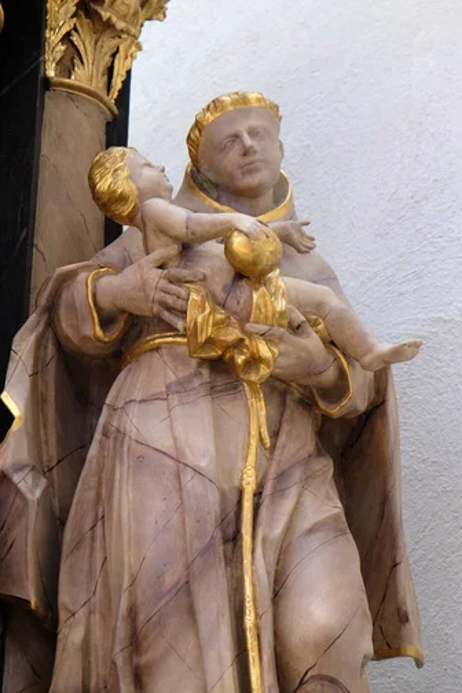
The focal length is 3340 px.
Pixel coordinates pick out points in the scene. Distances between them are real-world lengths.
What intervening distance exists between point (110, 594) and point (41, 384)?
2.32ft

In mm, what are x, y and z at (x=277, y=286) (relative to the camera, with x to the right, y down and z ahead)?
(97, -126, 7037)

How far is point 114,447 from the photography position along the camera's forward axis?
23.1 feet

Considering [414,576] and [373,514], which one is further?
[414,576]

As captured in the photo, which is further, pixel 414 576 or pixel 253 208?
pixel 414 576

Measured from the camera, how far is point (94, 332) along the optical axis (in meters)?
7.25

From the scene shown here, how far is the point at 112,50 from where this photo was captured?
8499mm

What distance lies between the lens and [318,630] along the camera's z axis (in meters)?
6.68

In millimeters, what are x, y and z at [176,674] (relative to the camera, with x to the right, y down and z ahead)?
(-107, 649, 6601)

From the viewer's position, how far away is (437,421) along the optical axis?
359 inches

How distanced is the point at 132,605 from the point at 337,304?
34.1 inches

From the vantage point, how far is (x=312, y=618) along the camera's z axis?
6.70m

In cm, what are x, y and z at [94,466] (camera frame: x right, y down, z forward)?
(-29, 26, 708)

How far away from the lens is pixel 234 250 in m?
6.94

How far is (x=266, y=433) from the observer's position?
276 inches

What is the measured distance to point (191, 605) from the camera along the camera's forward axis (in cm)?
668

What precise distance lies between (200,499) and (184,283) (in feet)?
1.71

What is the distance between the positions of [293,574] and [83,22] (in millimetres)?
2143

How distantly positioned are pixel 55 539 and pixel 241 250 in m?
0.80

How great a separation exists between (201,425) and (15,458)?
461 mm
